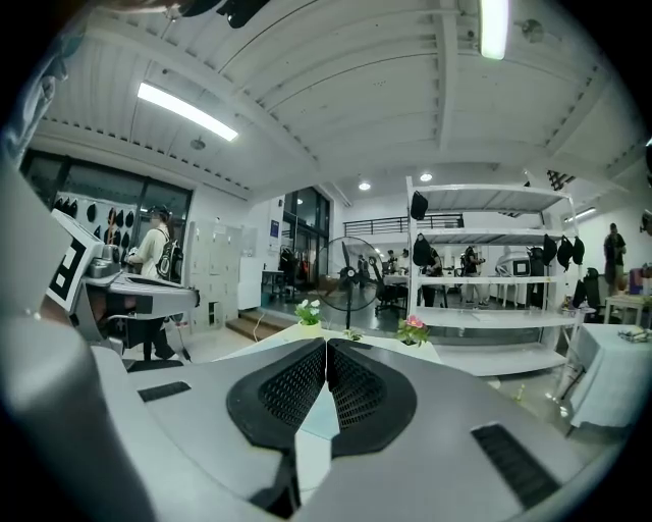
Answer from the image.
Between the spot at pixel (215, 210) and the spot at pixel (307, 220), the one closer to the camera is the spot at pixel (215, 210).
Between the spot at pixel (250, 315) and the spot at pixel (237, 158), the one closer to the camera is the spot at pixel (237, 158).
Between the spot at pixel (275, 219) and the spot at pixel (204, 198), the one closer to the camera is the spot at pixel (204, 198).
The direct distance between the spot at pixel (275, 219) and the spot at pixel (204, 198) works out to one hundred ninety-four centimetres.
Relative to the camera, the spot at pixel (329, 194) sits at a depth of six hundred eighty centimetres.
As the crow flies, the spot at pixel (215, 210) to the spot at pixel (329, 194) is five hundred thirty centimetres.
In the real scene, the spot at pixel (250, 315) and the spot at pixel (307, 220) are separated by four hundred thirty-four centimetres, point to point.
